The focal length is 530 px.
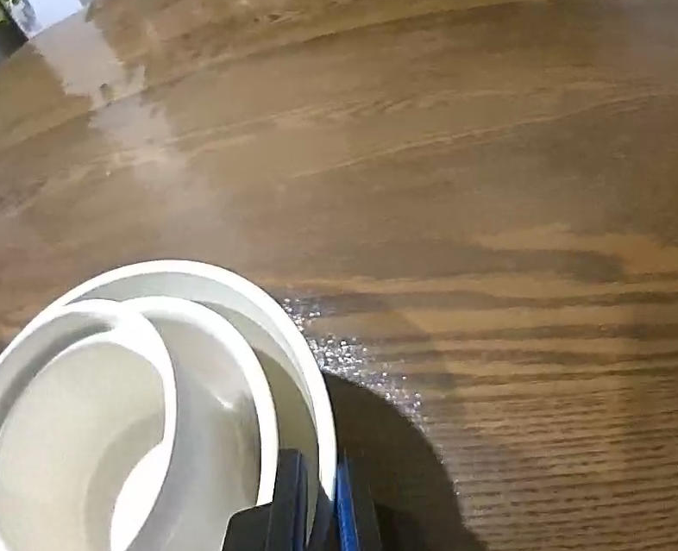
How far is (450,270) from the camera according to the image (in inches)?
7.85

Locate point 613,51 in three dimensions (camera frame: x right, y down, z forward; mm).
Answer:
(154, -129, 251)

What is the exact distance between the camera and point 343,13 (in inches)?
13.64

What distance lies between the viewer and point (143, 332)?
0.120 m

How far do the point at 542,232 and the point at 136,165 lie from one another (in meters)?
0.237

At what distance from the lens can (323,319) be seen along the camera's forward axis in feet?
0.666

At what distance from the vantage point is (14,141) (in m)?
0.412

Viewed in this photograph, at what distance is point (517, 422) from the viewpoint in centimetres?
15.9

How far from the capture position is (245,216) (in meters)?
0.250

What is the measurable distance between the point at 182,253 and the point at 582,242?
0.178m

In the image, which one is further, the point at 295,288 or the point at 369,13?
the point at 369,13

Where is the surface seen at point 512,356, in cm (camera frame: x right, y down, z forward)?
(5.9, 2.7, 17.3)

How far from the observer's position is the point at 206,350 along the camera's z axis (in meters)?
0.139

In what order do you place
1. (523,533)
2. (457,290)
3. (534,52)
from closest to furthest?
(523,533)
(457,290)
(534,52)

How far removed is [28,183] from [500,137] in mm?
328

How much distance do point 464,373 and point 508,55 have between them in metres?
0.190

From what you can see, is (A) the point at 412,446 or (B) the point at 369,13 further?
(B) the point at 369,13

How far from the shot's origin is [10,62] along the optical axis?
1.963ft

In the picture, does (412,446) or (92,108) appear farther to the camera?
(92,108)

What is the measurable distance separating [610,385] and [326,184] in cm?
15.1

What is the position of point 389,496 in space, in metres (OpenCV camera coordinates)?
(0.016, 0.069, 0.157)

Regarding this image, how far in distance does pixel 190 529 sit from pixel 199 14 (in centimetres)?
45.0

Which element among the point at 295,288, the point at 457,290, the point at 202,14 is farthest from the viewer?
the point at 202,14
